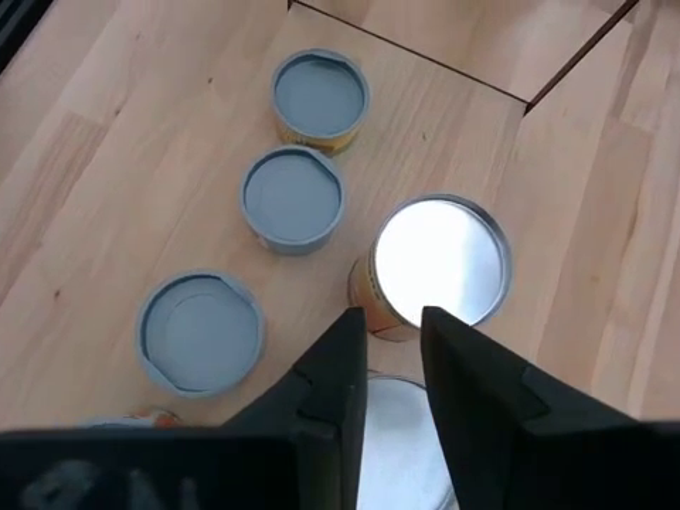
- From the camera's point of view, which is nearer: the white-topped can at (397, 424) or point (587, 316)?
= white-topped can at (397, 424)
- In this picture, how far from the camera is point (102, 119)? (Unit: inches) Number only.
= 14.3
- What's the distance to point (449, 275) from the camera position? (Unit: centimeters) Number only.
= 21.4
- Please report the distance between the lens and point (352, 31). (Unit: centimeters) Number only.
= 34.7
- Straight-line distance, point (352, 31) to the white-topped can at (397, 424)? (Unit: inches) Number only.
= 11.2
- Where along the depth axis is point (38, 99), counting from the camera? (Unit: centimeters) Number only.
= 36.2
